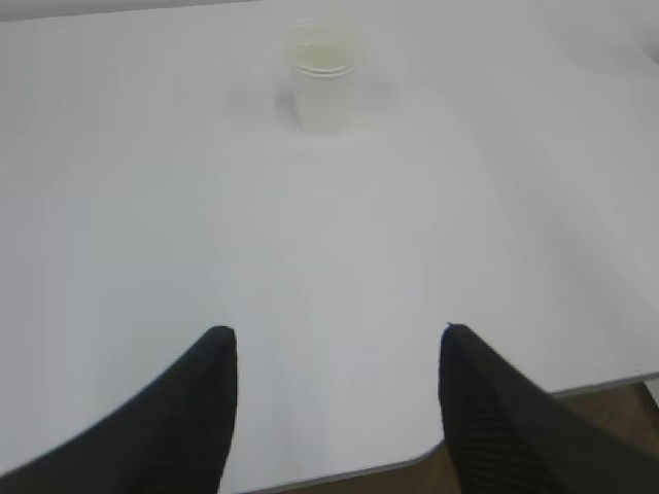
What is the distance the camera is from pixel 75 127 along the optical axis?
51.8 cm

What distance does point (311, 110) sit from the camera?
1.618 ft

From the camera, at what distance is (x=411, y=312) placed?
0.391m

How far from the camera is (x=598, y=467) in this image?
0.215 ft

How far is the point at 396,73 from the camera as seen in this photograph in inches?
22.85

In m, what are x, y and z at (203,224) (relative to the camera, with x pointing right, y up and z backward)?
(-0.110, 0.005, -0.442)

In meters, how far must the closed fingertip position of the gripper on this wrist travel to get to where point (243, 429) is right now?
0.245

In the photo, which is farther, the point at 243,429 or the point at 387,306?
the point at 387,306

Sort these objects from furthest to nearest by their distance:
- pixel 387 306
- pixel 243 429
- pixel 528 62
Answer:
1. pixel 528 62
2. pixel 387 306
3. pixel 243 429

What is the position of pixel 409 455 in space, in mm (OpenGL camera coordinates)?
(51, -145, -327)

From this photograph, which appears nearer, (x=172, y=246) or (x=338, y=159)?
(x=172, y=246)

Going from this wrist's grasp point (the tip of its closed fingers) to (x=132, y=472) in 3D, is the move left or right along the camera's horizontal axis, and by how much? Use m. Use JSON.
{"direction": "left", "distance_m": 0.027}

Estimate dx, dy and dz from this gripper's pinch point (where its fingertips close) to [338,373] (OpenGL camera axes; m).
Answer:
(0.004, -0.070, -0.240)

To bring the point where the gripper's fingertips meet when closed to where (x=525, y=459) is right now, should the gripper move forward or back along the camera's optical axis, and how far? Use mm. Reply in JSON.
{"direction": "back", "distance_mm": 47}

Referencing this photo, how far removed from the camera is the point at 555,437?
2.90 inches

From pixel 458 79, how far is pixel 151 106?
337mm

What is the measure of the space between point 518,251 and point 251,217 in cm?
23.0

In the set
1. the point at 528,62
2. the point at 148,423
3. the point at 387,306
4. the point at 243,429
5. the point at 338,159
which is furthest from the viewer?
the point at 528,62

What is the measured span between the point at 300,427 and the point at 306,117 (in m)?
0.295

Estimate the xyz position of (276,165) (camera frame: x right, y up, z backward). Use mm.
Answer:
(-51, 63, -489)

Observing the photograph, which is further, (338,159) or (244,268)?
(338,159)

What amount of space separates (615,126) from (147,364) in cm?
49.7

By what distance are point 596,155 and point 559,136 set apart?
1.57 inches

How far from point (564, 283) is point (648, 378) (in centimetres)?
8.6

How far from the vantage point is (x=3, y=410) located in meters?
0.343

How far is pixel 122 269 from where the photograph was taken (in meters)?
0.413

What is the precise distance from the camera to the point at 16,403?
1.133 feet
